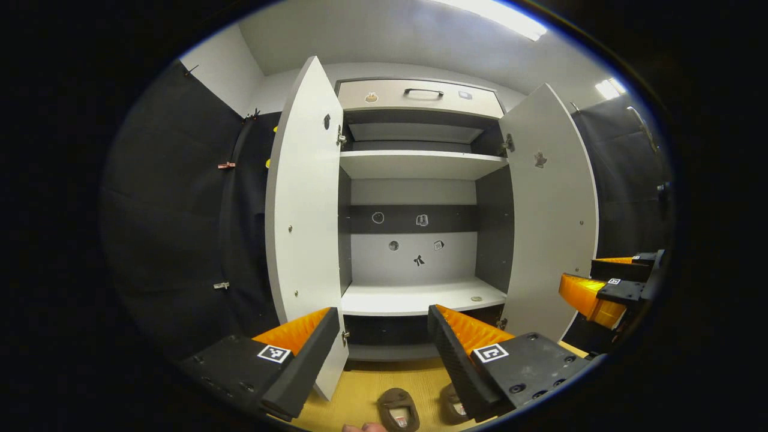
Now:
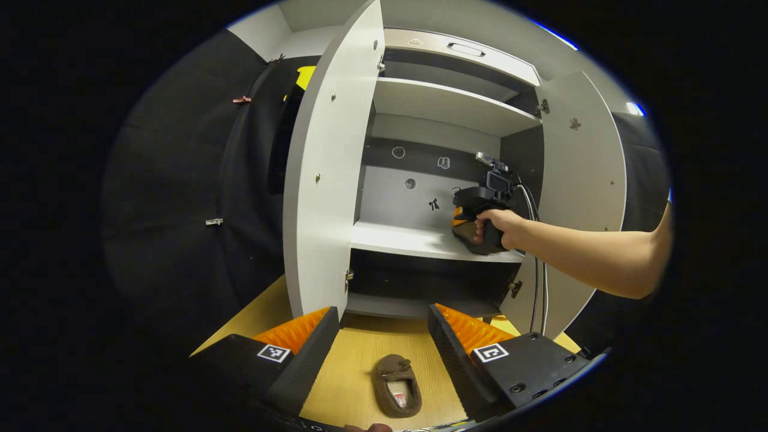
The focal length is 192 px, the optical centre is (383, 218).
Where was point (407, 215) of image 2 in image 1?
[395, 275]
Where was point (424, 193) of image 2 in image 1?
[408, 252]
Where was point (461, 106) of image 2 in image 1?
[425, 165]
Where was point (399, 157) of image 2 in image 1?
[380, 222]
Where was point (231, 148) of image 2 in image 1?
[226, 217]
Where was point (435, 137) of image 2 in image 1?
[410, 195]
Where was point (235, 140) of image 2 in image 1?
[228, 209]
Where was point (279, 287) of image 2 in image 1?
hidden
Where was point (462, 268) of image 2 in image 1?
hidden
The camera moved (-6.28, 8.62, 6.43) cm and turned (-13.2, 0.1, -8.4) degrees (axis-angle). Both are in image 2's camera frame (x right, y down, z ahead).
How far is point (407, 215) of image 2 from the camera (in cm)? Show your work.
In image 1: (395, 275)
Lens distortion: too large to triangulate
Depth by eye ≈ 68.7 cm
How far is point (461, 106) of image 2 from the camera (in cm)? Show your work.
In image 1: (425, 165)
Lens distortion: too large to triangulate
Depth by eye ≈ 42.9 cm
